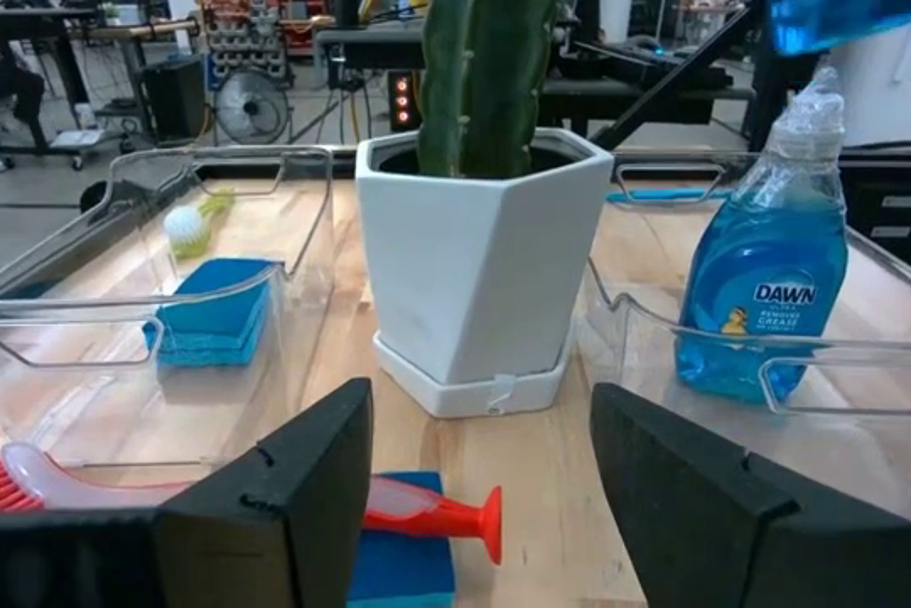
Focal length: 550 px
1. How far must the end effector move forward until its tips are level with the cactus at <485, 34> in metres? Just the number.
0.170
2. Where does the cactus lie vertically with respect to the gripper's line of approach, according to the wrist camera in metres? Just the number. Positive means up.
0.087
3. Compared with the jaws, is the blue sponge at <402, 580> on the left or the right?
left
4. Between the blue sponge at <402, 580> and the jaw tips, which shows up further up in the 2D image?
the jaw tips
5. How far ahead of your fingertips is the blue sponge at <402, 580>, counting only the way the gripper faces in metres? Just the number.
0.073
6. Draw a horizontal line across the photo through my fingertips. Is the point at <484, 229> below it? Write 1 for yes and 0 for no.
0
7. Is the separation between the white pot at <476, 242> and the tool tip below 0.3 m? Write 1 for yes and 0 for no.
1
